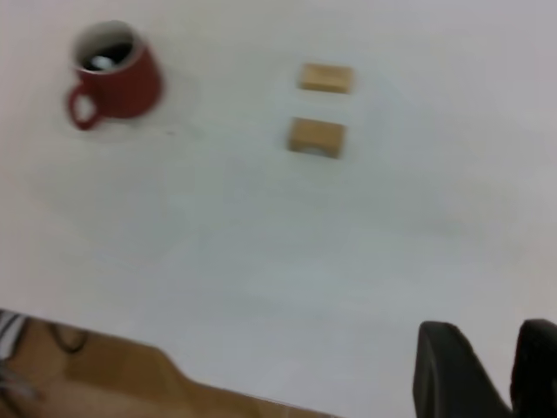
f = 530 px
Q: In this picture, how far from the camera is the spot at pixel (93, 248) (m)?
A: 0.580 m
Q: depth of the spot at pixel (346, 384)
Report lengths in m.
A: 0.510 m
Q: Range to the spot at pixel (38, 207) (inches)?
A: 23.8 in
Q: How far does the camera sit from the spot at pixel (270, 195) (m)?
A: 0.596 m
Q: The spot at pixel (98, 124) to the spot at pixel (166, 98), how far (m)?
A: 0.087 m
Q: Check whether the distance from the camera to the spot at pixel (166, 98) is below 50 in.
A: yes
